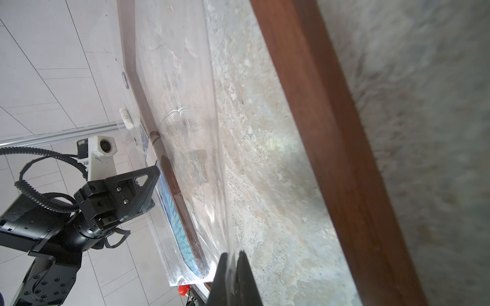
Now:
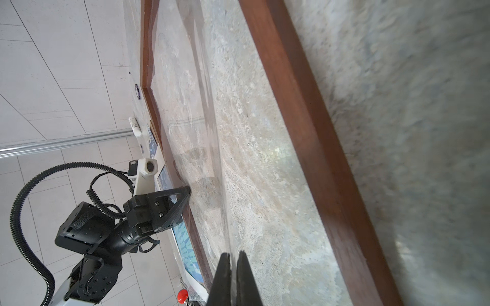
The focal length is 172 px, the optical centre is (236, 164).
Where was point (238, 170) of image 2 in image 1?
[234, 167]
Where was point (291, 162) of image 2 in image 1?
[298, 160]
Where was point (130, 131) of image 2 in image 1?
[122, 124]
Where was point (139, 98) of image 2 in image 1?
[127, 87]
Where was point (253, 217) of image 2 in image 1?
[252, 221]
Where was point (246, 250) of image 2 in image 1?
[246, 253]
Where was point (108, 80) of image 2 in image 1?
[94, 68]
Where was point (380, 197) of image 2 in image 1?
[429, 213]
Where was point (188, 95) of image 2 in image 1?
[175, 81]
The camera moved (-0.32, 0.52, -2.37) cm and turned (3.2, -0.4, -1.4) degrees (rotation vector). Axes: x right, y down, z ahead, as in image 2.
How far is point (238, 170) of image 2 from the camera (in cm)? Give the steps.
Same point in image 1: (234, 167)
Lens distortion: small
With the camera's turn undone = (234, 167) rotated by (-3.2, 0.4, 1.4) degrees = (235, 177)
Shift in y = 177 - 170 = 7 px, too small to triangulate
Depth by eye: about 16.9 cm
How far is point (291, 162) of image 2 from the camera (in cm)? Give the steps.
Same point in image 1: (298, 160)
Lens distortion: small
With the camera's turn undone = (298, 160) rotated by (-3.2, 0.4, 1.4) degrees = (299, 171)
Shift in y = 171 - 162 = 9 px, too small to triangulate
Depth by eye: about 11.4 cm
